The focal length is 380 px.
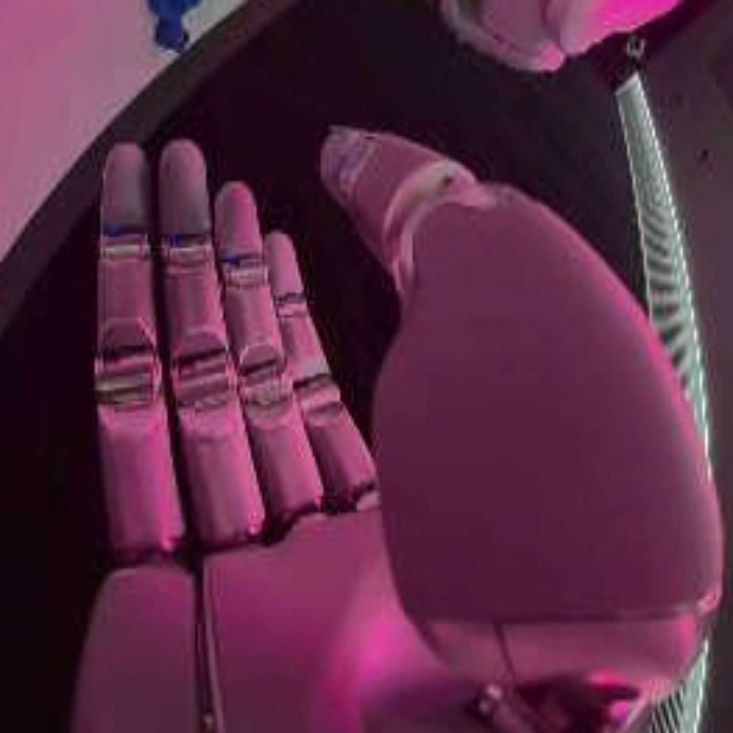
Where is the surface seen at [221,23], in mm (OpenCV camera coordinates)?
(-153, -267, 293)

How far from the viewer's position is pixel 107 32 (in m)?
0.159

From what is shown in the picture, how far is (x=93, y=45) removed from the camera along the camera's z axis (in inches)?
6.13

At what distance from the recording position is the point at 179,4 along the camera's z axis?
0.604 feet

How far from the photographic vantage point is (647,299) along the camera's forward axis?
1.471 metres

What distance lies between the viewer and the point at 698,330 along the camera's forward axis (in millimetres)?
1214

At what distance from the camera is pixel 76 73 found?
15.7 cm

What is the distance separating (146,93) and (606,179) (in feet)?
6.884

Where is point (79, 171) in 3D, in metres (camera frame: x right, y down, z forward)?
(-0.221, -0.108, 0.220)

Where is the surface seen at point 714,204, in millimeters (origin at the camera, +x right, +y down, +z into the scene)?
(1713, -564, 1258)

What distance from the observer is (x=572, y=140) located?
154.5cm

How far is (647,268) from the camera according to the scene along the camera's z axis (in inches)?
61.12

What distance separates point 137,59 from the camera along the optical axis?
8.14 inches

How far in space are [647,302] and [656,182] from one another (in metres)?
0.727
